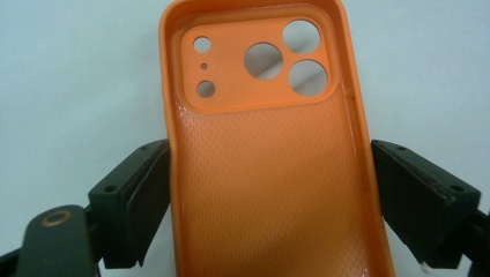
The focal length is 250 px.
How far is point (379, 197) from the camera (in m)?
0.085
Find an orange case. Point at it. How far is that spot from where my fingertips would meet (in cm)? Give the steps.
Where the fingertips would meet: pixel (266, 155), depth ≈ 11.4 cm
Orange case: pixel (276, 212), depth ≈ 8.7 cm
Ahead = object depth − fingertip depth = 8.7 − 11.4 = -2.7 cm
Right of the fingertips ≈ 0.1 cm
Down from the fingertips ≈ 1.8 cm
Straight-line distance = √(ahead² + right² + down²) = √((-2.7)² + 0.1² + 1.8²) = 3.2 cm
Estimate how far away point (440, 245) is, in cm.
6.2
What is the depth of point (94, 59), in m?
0.133
